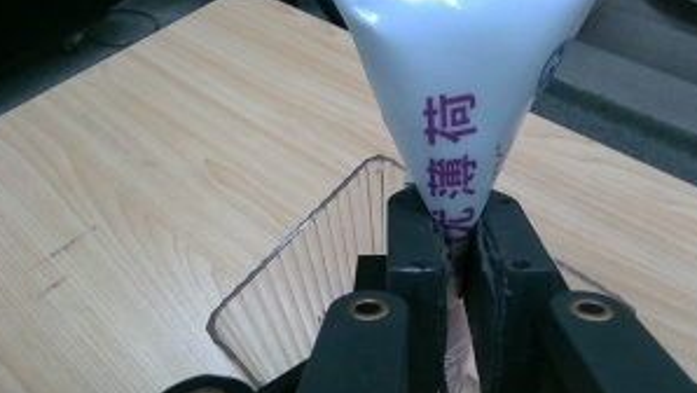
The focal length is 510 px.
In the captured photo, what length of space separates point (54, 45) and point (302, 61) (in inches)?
52.35

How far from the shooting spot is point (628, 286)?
0.279m

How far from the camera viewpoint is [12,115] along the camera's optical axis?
411 mm

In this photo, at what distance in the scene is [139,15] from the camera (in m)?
1.652

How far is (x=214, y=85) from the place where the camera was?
0.422m

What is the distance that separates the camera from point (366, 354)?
0.062 meters

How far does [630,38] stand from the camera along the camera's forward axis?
1398 millimetres

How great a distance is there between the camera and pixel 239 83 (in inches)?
16.59

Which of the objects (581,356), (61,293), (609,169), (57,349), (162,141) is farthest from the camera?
(162,141)

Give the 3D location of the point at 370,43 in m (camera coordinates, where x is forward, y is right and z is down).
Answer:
(0.076, 0.003, -0.023)

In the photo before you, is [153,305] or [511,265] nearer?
[511,265]

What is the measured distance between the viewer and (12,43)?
1.393 metres

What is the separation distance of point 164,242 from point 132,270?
2.4 cm

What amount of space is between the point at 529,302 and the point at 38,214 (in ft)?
1.157

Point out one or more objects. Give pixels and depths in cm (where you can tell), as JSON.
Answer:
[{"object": "white tube", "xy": [471, 57], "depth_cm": 7.3}, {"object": "clear plastic cup", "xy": [295, 267]}]

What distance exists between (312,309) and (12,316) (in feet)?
0.615

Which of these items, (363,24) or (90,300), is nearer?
(363,24)

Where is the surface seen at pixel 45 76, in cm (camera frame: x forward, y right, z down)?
(147.7, -81.9, -32.9)
